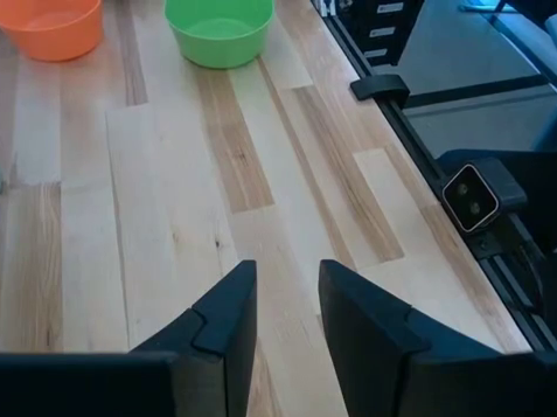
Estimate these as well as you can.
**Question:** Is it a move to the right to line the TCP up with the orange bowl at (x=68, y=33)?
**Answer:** no

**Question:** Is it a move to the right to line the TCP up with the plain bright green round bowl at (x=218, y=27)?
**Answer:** no

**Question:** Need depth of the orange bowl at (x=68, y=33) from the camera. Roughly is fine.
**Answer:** approx. 0.39 meters

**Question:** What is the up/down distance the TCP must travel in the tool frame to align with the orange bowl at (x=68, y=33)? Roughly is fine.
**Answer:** 0.10 meters up

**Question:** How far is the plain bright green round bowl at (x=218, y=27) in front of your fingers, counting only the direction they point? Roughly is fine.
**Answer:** approx. 0.41 meters

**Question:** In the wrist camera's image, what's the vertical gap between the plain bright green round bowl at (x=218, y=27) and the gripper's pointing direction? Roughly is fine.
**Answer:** 0.11 meters up

